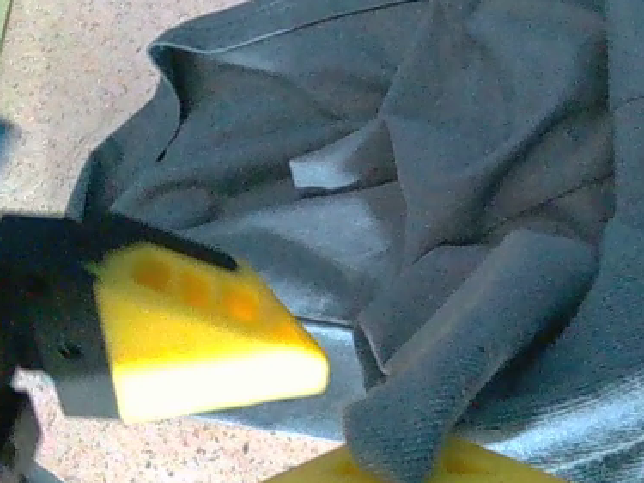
Query: Need depth of the surface at <328, 61> from the camera. Use centimetres.
Result: 33.7
Query: how far between the surface at <361, 415> and the surface at <328, 61>
Use centimetres.
Result: 27.9
Query: Distance, the surface at <55, 191> to the surface at <270, 21> in centimetres?
Result: 20.0
Query: what depth is the surface at <361, 415> at
Use centimetres.
Result: 8.2
Query: Now find how far the surface at <131, 181> is from the surface at <98, 14>. Use centimetres.
Result: 16.0
Query: please estimate depth for the surface at <270, 21>
Use centimetres.
Result: 35.8
Query: which one is more distant the surface at <524, 30> or the surface at <131, 181>
Result: surface at <131, 181>
Query: How far does the camera sit from the surface at <55, 191> in centimetres?
Result: 46.5
